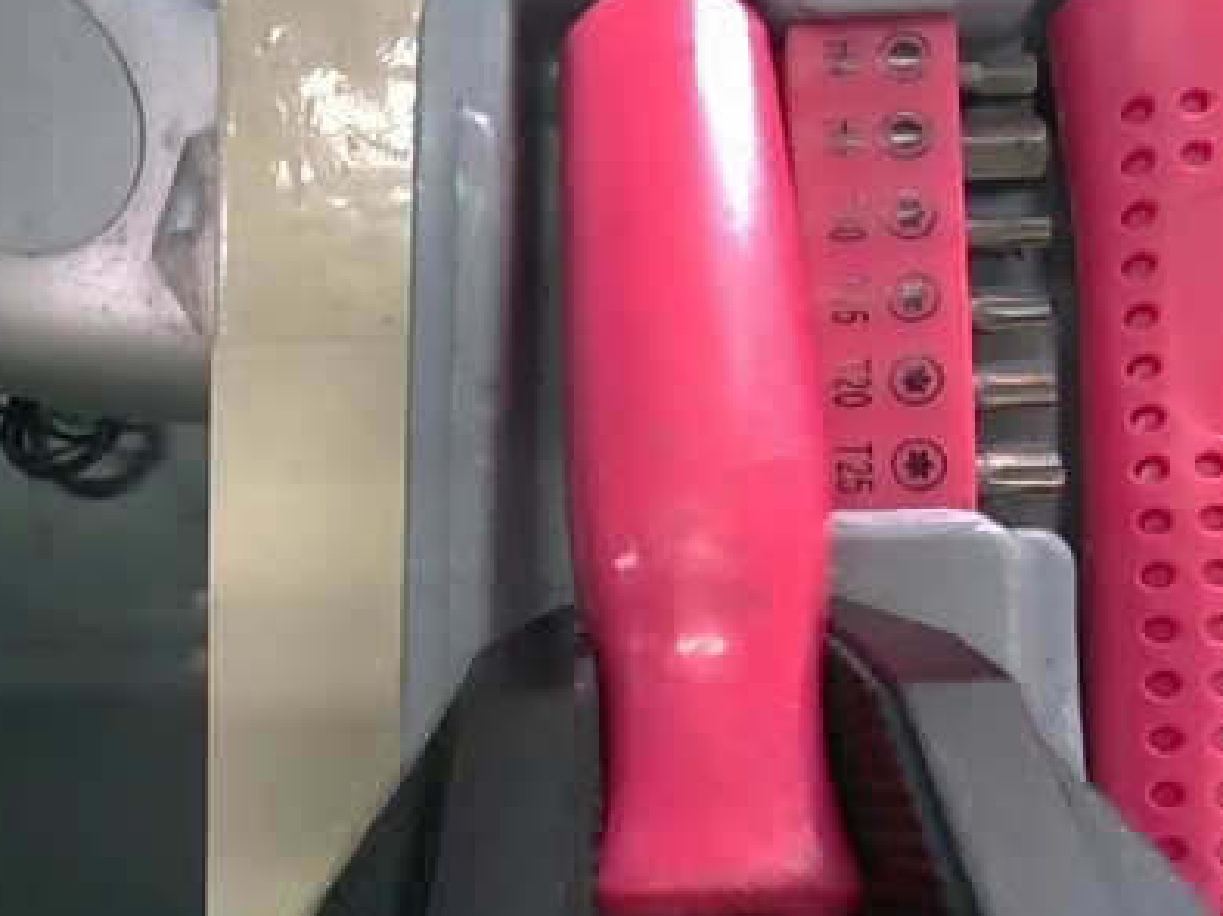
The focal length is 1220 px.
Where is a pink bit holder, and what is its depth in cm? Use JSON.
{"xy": [917, 253], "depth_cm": 11.4}
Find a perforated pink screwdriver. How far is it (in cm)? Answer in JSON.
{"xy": [1196, 346], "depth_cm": 11.0}
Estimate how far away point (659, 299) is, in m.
0.10
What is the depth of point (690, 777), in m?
0.08
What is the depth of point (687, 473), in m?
0.09
